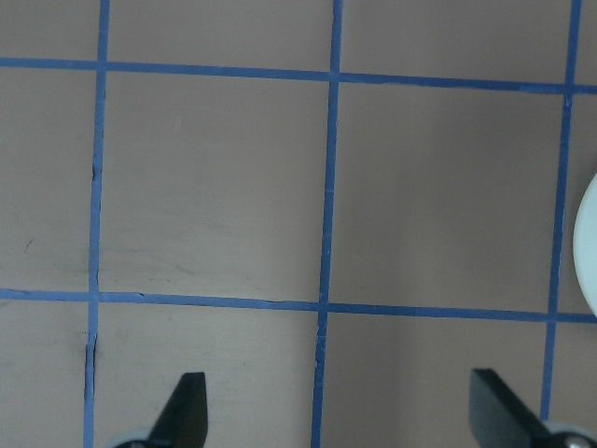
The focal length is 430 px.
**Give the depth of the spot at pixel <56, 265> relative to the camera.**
Measured from the camera, the spot at pixel <56, 265> is 45.1 cm away.

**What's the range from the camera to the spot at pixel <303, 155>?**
The camera's distance to the spot at pixel <303, 155> comes out to 44.8 cm.

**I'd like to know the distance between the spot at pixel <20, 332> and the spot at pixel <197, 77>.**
The actual distance between the spot at pixel <20, 332> and the spot at pixel <197, 77> is close to 32.7 cm.

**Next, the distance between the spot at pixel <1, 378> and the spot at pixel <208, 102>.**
The 3D distance between the spot at pixel <1, 378> and the spot at pixel <208, 102> comes to 36.6 cm.

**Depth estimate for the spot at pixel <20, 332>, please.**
Measured from the camera, the spot at pixel <20, 332> is 45.3 cm away.

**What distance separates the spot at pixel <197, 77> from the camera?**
In camera coordinates, the spot at pixel <197, 77> has a depth of 44.6 cm.

